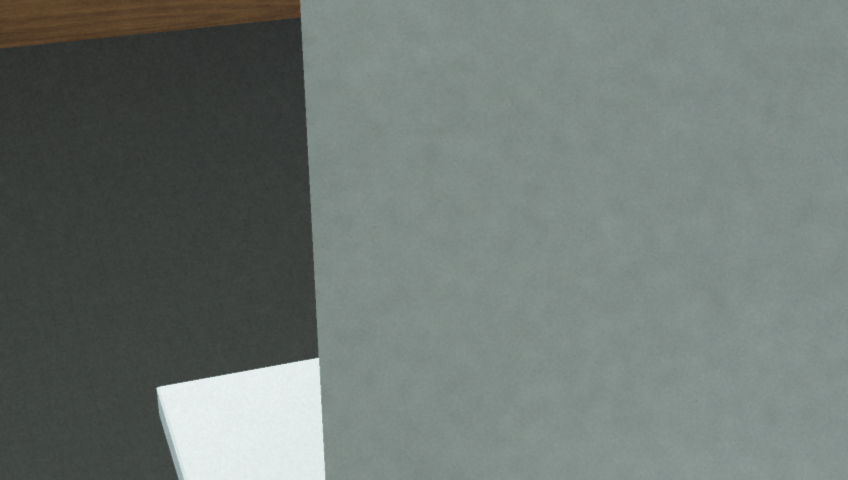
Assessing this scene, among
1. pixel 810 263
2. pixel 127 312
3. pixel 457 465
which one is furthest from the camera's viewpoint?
pixel 127 312

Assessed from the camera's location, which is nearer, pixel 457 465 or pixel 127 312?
pixel 457 465

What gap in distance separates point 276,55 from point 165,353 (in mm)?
1384

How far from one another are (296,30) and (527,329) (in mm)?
3513

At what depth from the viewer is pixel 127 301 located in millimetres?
2994

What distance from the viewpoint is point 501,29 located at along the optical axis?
682 millimetres

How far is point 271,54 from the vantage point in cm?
405.0

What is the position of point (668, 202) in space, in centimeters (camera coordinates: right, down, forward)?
(10.8, -1.7, 70.3)

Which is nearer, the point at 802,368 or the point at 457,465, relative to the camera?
the point at 802,368

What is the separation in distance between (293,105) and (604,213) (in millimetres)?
3099

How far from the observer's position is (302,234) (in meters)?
3.215

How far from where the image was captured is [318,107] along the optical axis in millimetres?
721

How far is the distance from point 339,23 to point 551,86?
97 millimetres

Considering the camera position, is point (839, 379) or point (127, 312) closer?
point (839, 379)

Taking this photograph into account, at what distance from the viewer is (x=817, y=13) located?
0.647 meters

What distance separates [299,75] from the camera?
392.9cm

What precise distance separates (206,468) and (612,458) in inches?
18.32

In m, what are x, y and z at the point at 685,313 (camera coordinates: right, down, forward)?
(0.119, 0.034, 0.728)

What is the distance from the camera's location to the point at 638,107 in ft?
2.246

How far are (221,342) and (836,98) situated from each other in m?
2.280

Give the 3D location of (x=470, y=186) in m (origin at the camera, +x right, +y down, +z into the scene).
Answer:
(0.021, -0.024, 0.722)

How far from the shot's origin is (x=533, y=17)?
676 mm

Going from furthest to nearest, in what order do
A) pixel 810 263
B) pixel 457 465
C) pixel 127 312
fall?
1. pixel 127 312
2. pixel 457 465
3. pixel 810 263
